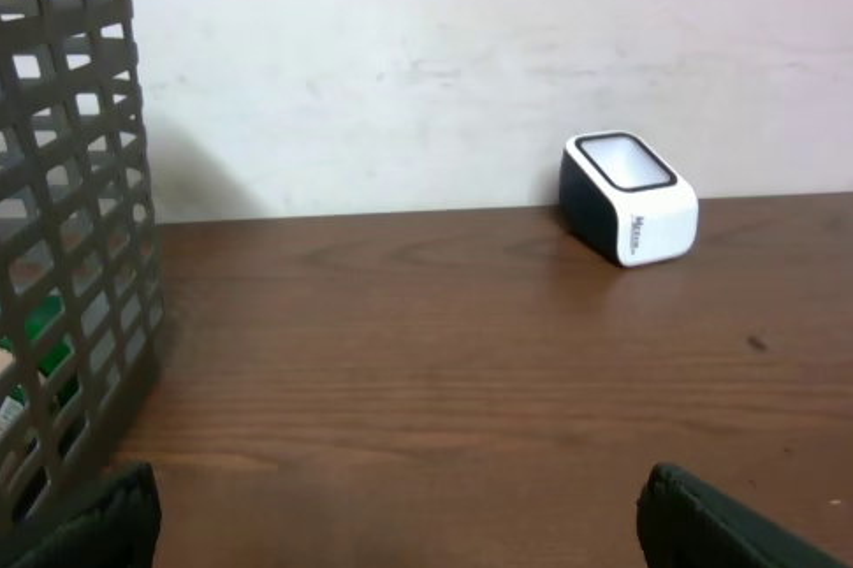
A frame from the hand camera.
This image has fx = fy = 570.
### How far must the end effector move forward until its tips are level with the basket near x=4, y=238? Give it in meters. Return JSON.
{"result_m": 0.136}

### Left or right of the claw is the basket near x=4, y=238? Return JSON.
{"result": "left"}

